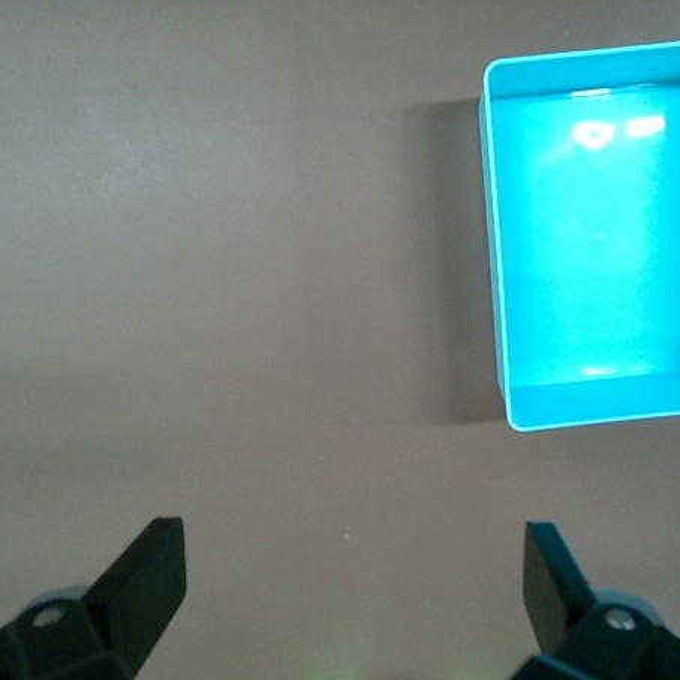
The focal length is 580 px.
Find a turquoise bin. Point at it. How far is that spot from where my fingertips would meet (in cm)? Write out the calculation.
Where the fingertips would meet: pixel (360, 533), depth ≈ 16.4 cm
Turquoise bin: pixel (629, 156), depth ≈ 58.3 cm
Ahead = object depth - fingertip depth = 58.3 - 16.4 = 41.9 cm
Right of the fingertips ≈ 24.4 cm
Down from the fingertips ≈ -22.8 cm
Distance = √(ahead² + right² + down²) = √(41.9² + 24.4² + (-22.8)²) = 53.6 cm
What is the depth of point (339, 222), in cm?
59.2
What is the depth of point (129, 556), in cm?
12.7
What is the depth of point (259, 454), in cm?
63.5
